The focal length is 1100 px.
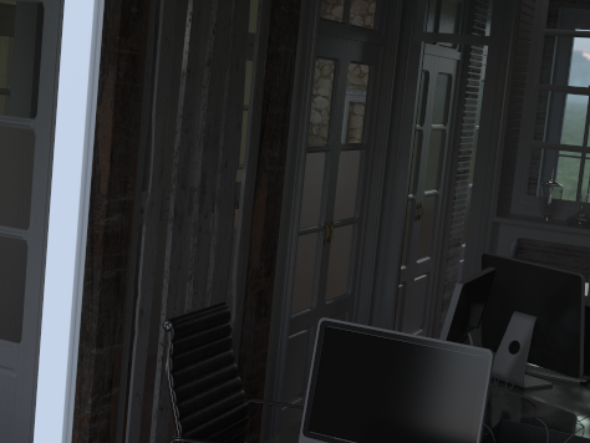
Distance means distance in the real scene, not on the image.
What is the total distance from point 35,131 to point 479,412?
212cm

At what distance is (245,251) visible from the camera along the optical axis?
16.0 ft

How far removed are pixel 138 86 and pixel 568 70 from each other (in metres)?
3.23

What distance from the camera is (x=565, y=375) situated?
15.2ft

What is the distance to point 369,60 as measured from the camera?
596cm

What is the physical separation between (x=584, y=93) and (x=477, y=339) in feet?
8.57

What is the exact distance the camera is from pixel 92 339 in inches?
149

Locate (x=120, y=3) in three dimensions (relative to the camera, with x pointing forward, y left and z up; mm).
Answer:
(3632, 582, 728)

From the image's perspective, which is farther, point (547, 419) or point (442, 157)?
point (442, 157)

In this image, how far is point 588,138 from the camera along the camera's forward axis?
624cm

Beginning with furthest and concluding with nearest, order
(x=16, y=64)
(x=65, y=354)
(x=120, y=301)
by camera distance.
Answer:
(x=16, y=64) → (x=120, y=301) → (x=65, y=354)

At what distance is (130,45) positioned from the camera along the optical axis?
3.71 metres

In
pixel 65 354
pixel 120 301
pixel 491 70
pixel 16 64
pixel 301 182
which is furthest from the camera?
pixel 491 70

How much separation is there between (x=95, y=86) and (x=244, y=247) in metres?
4.34

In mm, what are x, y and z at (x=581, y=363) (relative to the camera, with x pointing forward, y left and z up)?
(4347, -1108, -551)

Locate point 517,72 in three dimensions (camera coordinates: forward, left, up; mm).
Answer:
(6104, -1215, 817)

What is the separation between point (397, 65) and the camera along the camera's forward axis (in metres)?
6.26

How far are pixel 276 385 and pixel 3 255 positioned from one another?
5.24 feet

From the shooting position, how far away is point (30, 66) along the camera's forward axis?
4154 mm

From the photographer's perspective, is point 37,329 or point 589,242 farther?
point 589,242

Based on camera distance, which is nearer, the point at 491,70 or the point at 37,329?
the point at 37,329

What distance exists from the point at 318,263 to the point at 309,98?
990 mm

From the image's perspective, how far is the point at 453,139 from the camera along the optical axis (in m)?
7.64
